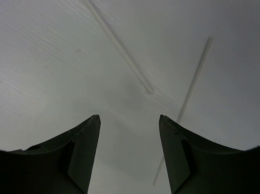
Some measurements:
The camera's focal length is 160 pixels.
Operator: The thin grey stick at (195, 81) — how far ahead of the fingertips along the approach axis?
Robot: Around 73 millimeters
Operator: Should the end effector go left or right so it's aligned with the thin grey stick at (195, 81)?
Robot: Right
